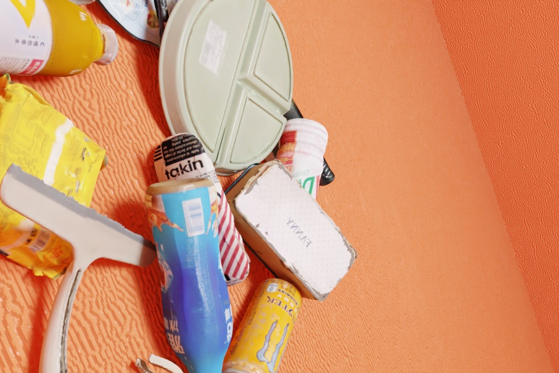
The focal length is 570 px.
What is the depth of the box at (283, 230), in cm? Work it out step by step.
Edges: (238, 176), (337, 283)
Physical size ≈ 17.3 cm
Size in the image = sqrt((337 - 238)^2 + (283 - 176)^2) = 146 px
Distance from the camera = focal length * physical size / size in the image = 570 * 17.3 / 146 = 67.5 cm
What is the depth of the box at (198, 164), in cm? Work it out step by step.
Edges: (166, 137), (247, 277)
Physical size ≈ 16.9 cm
Size in the image = sqrt((247 - 166)^2 + (277 - 137)^2) = 162 px
Distance from the camera = focal length * physical size / size in the image = 570 * 16.9 / 162 = 59.5 cm
